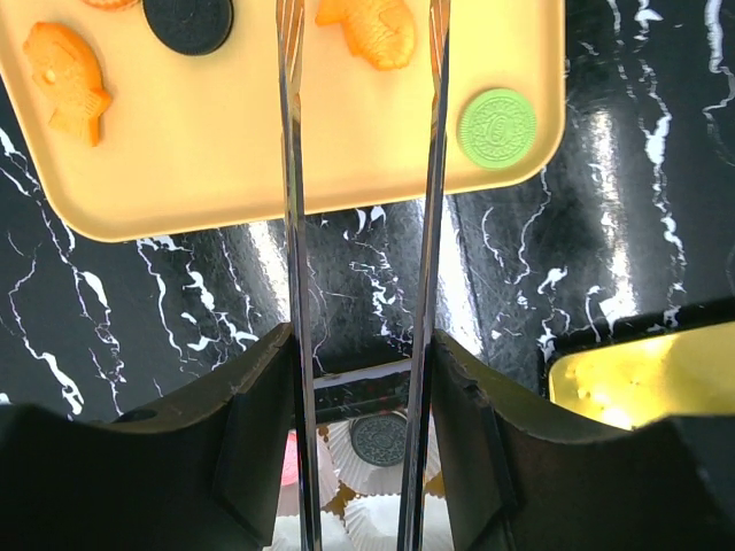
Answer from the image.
If I rotate the picture 270 degrees clockwise, is the gripper above or below the round black cookie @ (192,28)? above
Counting pixel columns from the left edge, does the tray @ (187,155) come after the middle column? no
Would turning the camera to the right make the tray @ (187,155) drift toward the edge of the frame? yes
Holding the gripper still, which way must the round black cookie be shifted, right or left as the camera sees it, to end up at the gripper? right
